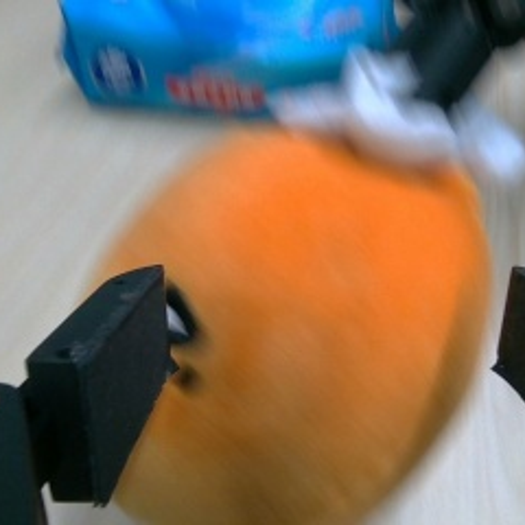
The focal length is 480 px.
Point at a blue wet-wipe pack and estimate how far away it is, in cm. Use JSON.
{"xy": [189, 55], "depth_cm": 27.4}
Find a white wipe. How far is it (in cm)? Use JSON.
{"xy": [401, 130], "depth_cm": 12.3}
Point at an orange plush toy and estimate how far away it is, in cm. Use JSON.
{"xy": [318, 246], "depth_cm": 12.1}
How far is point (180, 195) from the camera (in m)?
0.14
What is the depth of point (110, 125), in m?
0.31
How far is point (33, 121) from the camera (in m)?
0.31
